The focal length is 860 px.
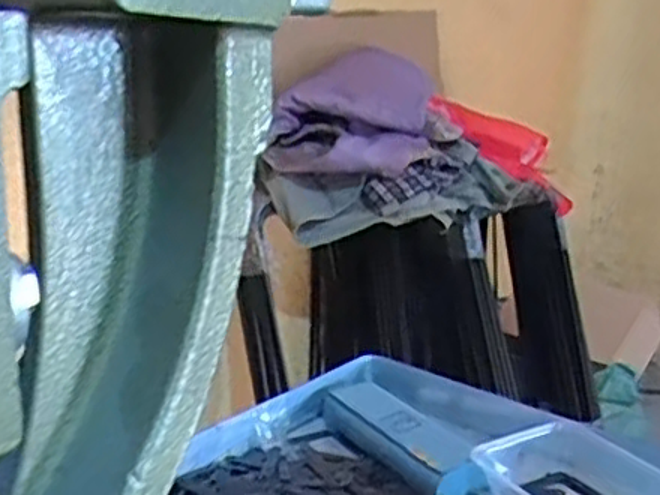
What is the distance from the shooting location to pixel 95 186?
0.22m

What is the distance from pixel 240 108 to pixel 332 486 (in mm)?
490

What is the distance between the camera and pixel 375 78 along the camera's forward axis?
58.35 inches

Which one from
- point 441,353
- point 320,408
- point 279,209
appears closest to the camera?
point 320,408

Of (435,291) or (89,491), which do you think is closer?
(89,491)

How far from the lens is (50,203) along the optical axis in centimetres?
21.7

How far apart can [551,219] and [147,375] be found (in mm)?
1580

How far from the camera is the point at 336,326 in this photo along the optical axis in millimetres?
1844

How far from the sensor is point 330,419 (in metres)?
0.76

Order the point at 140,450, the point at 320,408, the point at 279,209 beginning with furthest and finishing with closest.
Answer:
the point at 279,209 → the point at 320,408 → the point at 140,450

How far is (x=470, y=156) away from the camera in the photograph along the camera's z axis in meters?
1.54

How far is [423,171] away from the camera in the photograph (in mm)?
1497

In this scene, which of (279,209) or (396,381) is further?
(279,209)

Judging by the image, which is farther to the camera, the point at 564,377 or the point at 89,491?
the point at 564,377

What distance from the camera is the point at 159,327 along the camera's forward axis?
0.750 ft

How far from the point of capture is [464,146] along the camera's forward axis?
1.53 m

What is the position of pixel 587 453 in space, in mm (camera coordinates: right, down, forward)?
(203, 163, 683)

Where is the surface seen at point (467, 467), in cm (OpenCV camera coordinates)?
(10.3, 16.5, 64.8)

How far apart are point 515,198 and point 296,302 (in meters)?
0.51

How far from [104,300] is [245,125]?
0.201ft

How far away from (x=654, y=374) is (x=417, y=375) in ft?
7.02

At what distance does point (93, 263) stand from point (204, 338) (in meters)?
0.04

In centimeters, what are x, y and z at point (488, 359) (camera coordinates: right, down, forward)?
(31.0, 21.9, 169.1)
